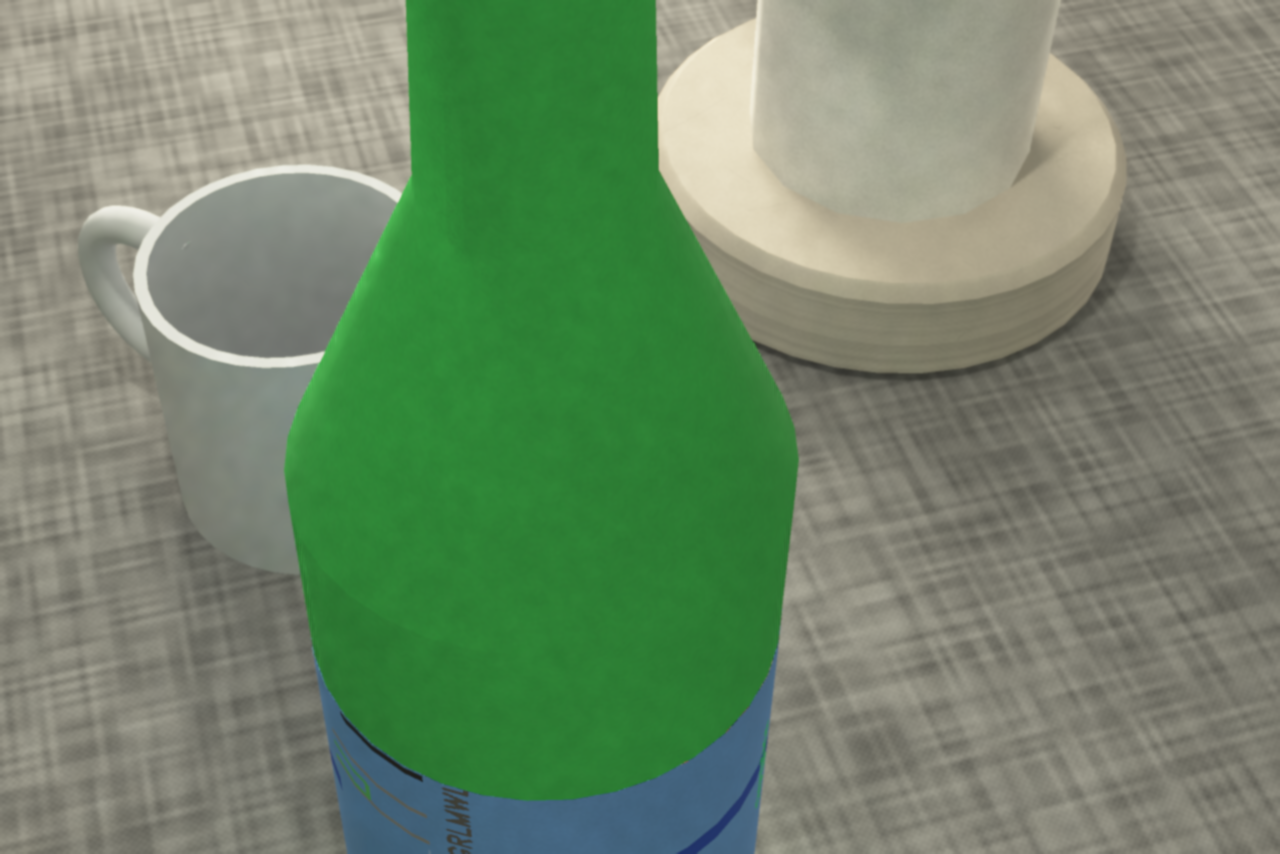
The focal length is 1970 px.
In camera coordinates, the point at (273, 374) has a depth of 45.8cm.
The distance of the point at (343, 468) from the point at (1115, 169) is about 36.6cm.
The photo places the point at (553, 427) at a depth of 25.3cm.
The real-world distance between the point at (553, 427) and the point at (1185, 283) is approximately 38.8cm.
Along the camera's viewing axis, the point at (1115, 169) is 57.7cm out.
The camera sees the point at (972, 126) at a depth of 53.9cm.
